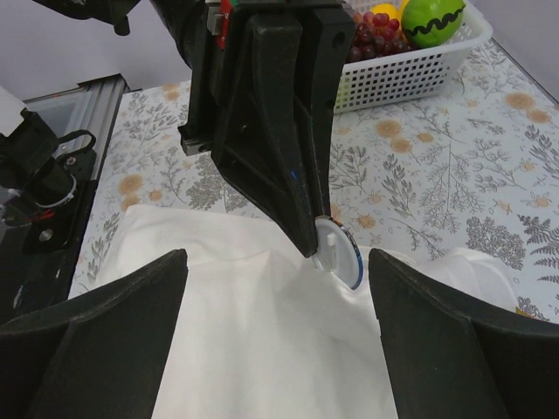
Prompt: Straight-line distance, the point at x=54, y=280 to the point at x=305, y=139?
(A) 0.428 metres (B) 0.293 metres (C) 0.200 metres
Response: A

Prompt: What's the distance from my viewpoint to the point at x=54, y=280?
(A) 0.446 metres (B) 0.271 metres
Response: A

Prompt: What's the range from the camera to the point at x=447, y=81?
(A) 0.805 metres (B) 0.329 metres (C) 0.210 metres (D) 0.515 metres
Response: D

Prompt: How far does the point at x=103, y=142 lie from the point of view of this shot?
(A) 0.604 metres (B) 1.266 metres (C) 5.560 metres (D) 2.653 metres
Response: A

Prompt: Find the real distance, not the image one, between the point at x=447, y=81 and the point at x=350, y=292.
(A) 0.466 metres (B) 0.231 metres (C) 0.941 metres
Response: A

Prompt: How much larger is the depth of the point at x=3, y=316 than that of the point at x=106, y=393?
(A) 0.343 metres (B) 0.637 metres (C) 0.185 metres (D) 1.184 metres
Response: A

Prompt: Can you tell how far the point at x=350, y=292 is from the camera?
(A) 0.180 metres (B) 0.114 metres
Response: A

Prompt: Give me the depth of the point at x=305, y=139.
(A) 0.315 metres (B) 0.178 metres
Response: B

